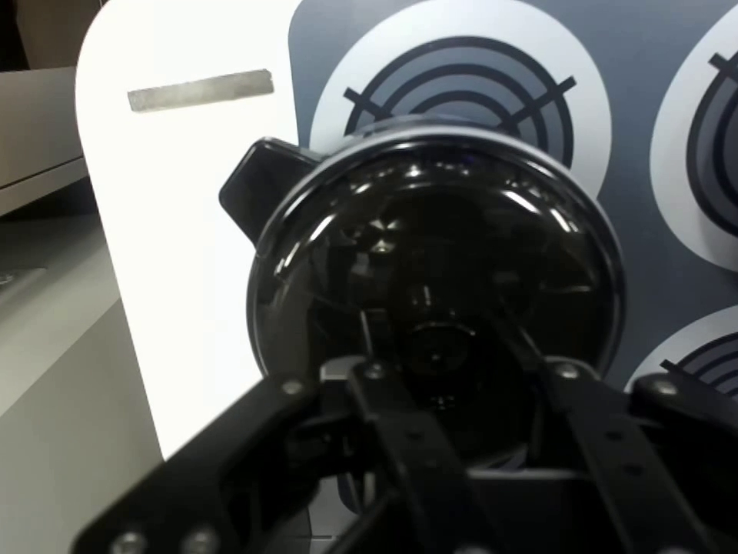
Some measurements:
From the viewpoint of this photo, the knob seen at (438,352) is 16.4 centimetres away.
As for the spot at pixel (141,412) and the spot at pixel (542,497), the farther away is the spot at pixel (141,412).
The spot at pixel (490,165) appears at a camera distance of 15.9 centimetres.
